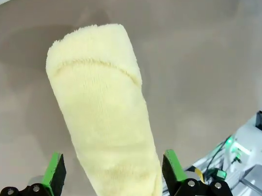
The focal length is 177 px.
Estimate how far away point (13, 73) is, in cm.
16.8
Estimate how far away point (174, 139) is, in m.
0.26
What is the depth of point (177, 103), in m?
0.24
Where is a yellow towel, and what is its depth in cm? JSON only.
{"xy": [101, 123], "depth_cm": 13.9}
